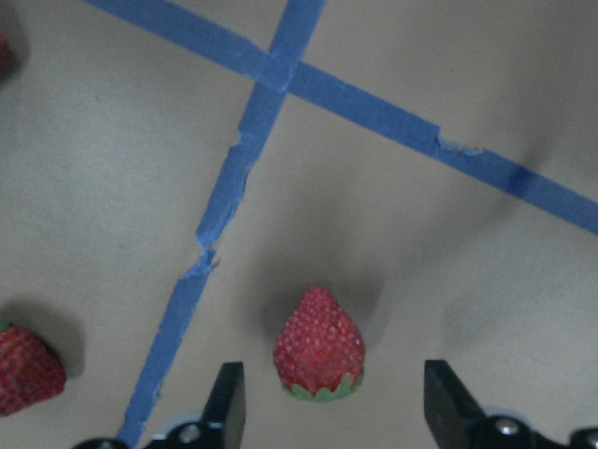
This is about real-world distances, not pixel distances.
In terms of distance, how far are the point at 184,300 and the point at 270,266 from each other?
3.4cm

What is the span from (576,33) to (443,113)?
44 millimetres

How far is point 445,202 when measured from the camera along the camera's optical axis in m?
0.146

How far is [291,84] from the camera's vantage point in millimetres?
130

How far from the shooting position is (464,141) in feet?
0.454

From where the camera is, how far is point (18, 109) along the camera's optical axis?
0.130 m

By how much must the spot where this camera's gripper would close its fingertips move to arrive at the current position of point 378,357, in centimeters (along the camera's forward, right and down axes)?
(0.9, 1.8, -0.6)

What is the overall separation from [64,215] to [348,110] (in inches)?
3.88

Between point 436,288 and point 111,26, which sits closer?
point 111,26

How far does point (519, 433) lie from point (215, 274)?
102 millimetres

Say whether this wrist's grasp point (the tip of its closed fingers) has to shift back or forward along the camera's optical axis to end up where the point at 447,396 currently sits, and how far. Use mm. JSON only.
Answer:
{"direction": "back", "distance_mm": 32}

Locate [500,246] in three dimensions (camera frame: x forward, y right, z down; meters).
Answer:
(0.153, 0.070, 0.007)

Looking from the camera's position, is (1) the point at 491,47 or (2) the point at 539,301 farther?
(2) the point at 539,301

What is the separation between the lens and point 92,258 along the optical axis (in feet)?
0.489

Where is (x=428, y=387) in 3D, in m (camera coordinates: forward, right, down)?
(0.147, 0.043, 0.055)

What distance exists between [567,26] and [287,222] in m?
0.103

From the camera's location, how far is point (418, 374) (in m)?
0.173

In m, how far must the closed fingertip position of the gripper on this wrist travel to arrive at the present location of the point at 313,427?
0.034

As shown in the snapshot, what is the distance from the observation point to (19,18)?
0.397 feet

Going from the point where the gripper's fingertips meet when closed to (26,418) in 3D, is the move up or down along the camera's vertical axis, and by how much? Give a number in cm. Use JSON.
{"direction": "down", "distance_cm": 2.0}

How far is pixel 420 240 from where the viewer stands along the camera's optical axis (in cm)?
15.1

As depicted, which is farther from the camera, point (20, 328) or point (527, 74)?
point (20, 328)

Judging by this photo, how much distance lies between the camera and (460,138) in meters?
0.138

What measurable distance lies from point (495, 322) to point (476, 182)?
57 mm

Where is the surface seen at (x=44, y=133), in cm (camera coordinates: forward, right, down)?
(13.3, -7.9, -2.8)
